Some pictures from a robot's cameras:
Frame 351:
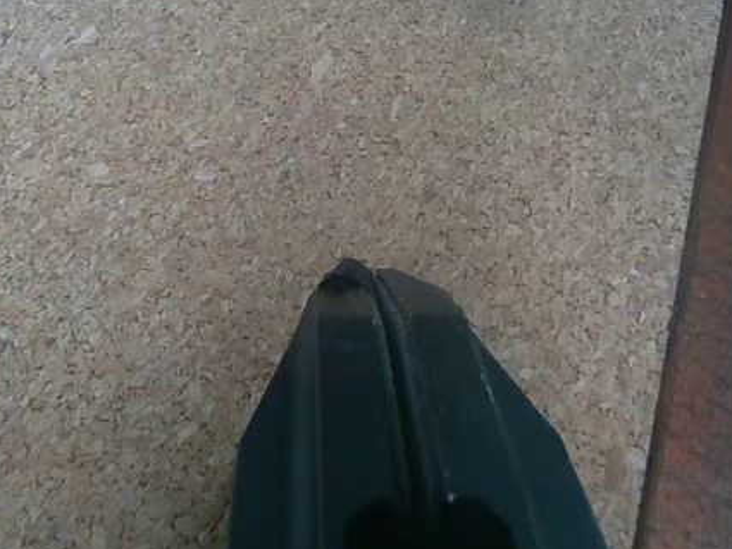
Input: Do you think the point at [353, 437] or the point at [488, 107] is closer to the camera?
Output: point at [353, 437]
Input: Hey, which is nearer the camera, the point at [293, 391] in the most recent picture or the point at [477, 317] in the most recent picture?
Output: point at [293, 391] in the most recent picture
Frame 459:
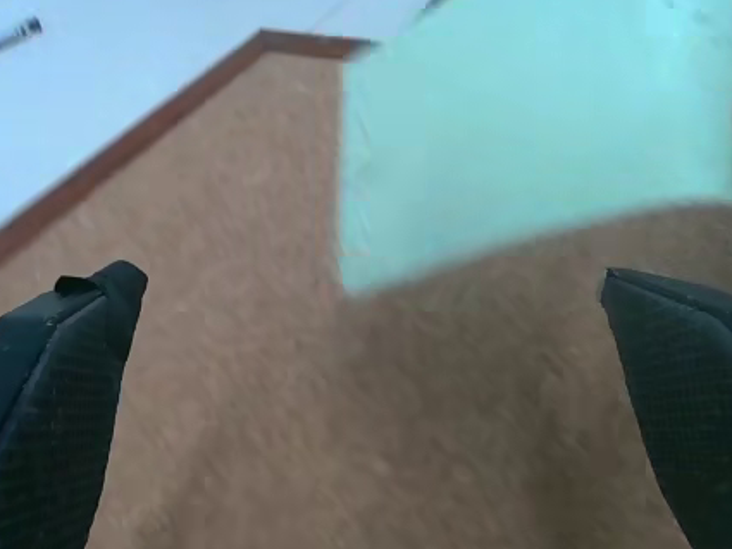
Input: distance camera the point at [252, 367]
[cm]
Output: 18.6
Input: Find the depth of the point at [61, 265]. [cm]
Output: 22.9
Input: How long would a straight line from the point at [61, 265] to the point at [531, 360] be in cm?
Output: 15.9
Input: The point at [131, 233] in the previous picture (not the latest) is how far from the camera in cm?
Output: 10.9
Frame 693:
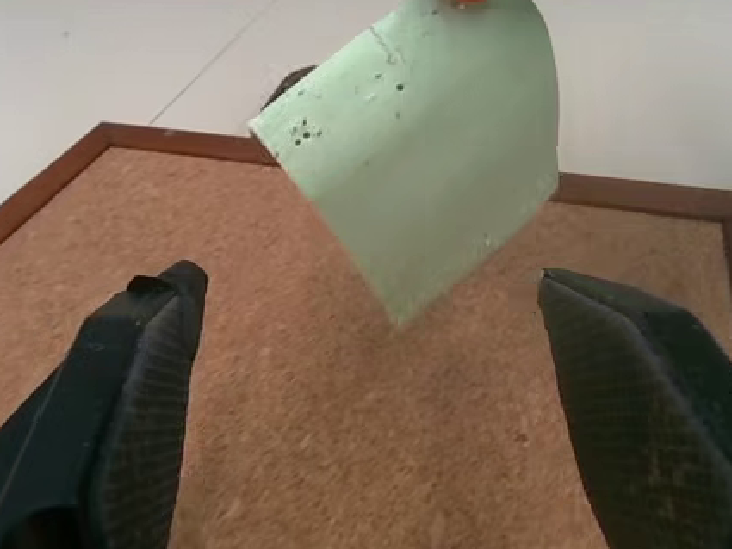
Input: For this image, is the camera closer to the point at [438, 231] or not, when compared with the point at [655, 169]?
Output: Yes
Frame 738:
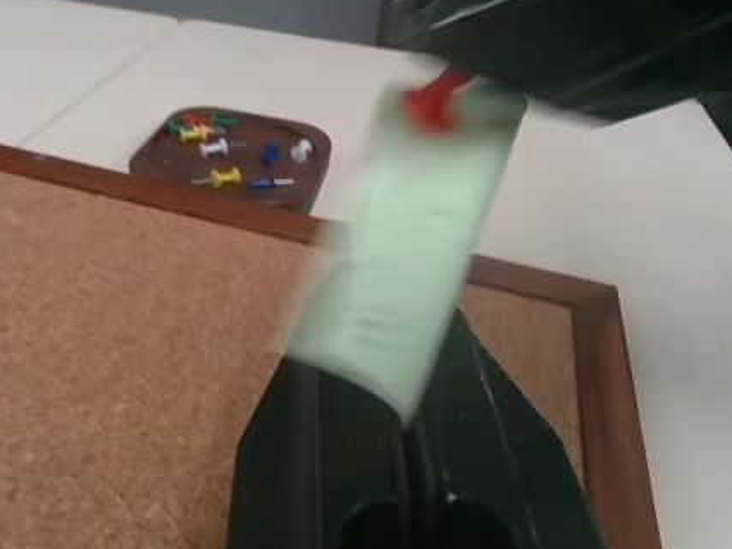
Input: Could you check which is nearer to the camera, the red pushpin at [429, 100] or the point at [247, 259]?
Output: red pushpin at [429, 100]
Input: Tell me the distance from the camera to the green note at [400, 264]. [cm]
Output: 7.3
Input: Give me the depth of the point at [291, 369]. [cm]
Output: 7.2
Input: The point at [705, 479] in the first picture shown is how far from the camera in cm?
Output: 9.5
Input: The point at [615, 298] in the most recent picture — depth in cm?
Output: 26.5
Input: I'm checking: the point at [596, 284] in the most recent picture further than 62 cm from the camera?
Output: No
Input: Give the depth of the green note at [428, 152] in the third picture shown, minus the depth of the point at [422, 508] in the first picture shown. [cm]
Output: 5.8
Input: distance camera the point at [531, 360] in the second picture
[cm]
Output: 17.8
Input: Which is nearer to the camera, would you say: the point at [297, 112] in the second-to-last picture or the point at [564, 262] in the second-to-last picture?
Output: point at [297, 112] in the second-to-last picture
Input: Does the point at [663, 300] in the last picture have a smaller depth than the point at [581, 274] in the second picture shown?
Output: No
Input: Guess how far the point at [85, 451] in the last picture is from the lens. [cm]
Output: 17.7
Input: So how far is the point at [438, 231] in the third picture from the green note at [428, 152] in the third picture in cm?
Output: 1.7
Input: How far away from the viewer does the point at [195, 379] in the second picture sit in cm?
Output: 18.5
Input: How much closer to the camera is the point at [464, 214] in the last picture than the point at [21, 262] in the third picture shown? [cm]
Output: 16.9
